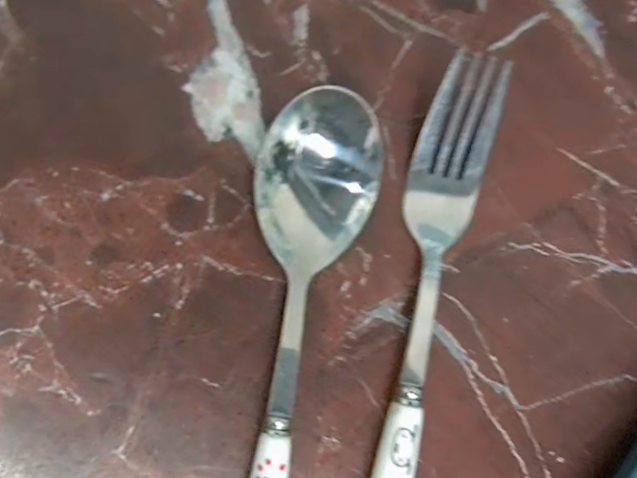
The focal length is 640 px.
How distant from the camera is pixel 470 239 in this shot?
213 mm

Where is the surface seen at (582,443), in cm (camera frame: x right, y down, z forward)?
(8.8, 6.6, 22.4)

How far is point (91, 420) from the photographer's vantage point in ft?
0.599

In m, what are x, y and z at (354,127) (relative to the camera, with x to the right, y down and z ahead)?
(0.009, -0.028, 0.182)

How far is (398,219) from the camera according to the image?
0.680 feet

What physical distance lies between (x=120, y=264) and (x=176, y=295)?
19mm

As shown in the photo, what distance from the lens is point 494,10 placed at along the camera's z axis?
0.214 m

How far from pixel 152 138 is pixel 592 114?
0.463 feet

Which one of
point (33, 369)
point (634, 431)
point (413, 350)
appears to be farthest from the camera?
point (634, 431)

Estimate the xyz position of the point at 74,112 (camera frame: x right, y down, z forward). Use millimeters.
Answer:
(-71, -34, 182)

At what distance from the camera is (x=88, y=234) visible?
0.600 feet

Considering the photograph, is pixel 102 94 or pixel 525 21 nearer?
pixel 102 94

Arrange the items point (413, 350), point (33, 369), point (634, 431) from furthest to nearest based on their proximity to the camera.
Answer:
point (634, 431), point (413, 350), point (33, 369)

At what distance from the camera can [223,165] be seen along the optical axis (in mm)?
193

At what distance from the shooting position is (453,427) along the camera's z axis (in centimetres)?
21.2

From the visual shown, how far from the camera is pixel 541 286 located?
22.0 cm

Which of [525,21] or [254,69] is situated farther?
[525,21]

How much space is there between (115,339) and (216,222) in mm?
45

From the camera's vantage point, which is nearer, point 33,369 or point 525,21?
point 33,369

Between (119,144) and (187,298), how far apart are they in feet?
0.153

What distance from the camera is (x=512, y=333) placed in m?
0.217

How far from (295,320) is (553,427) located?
9.7 centimetres

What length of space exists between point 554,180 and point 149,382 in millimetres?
142
